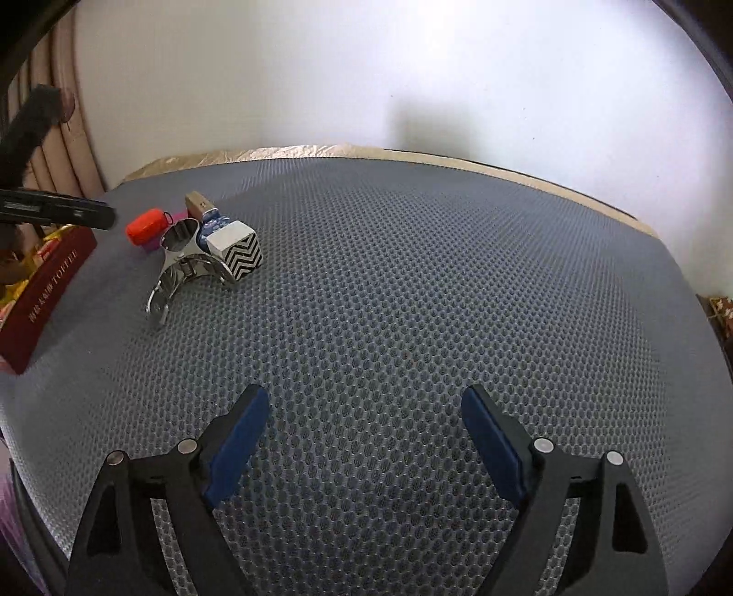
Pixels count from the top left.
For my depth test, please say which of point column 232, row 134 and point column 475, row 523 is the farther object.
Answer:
Point column 232, row 134
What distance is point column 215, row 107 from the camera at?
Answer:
43.2 centimetres
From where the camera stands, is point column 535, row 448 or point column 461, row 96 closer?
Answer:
Point column 535, row 448
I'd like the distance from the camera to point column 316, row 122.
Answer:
46.9 centimetres
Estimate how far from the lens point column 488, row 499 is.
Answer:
8.9 centimetres
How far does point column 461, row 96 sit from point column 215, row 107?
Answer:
52.9 centimetres
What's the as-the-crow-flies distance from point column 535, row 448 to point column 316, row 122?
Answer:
62.1 centimetres
